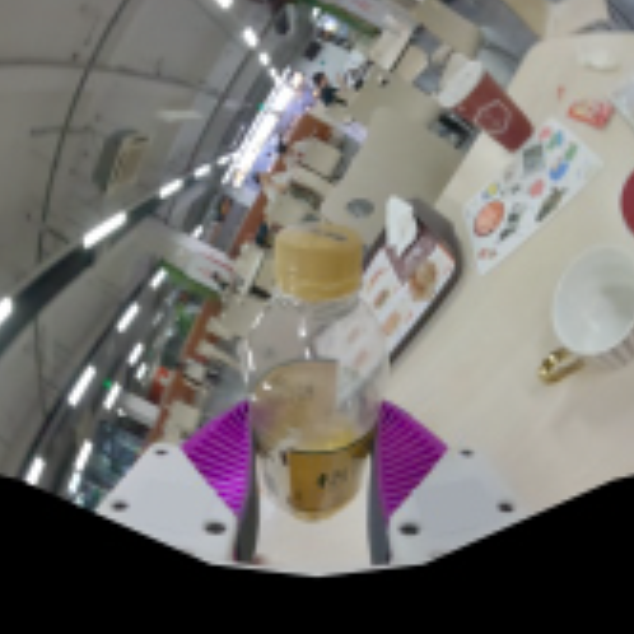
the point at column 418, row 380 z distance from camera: 0.408 m
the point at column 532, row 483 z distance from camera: 0.200 m
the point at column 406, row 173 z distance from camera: 0.755 m
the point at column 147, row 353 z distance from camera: 7.513 m
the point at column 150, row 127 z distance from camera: 4.287 m
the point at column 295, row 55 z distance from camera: 5.558 m
